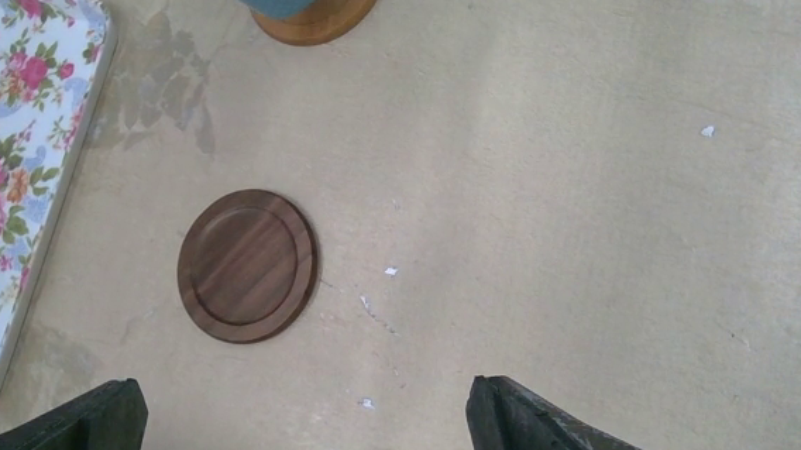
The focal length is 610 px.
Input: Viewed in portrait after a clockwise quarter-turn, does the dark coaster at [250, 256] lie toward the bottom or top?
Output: top
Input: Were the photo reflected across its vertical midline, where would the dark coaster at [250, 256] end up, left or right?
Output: right
